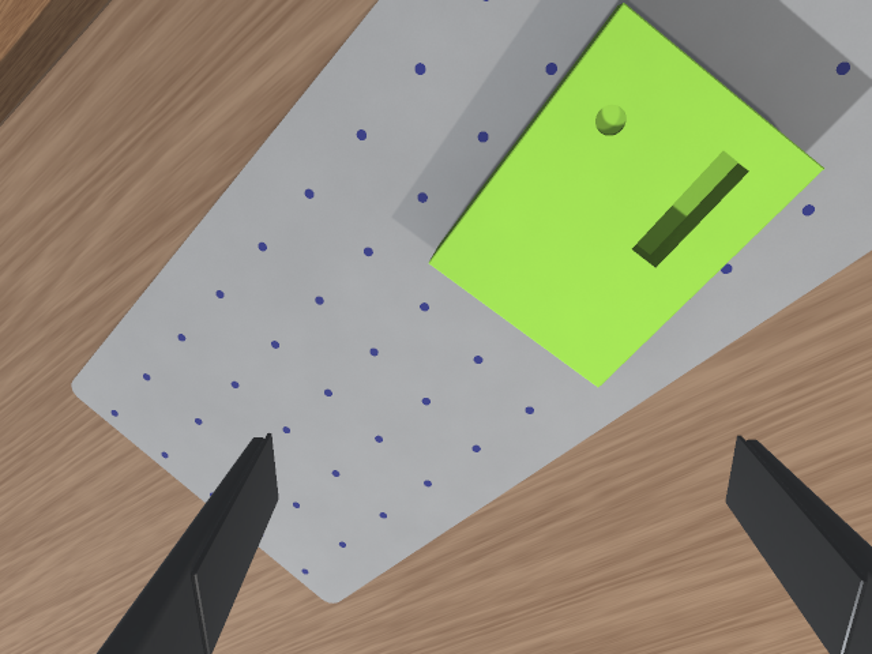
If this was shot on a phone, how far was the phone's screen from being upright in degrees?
63
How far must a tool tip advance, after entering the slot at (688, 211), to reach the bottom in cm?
1.7
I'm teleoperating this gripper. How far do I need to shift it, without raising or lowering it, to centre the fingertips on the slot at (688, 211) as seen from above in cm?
6.0
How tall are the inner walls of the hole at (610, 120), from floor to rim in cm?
0.3
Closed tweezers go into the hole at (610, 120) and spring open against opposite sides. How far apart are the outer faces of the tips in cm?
1.1
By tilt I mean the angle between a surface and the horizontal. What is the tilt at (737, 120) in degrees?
0
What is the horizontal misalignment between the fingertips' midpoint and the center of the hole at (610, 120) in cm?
5.5
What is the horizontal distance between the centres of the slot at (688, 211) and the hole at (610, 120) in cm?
4.5
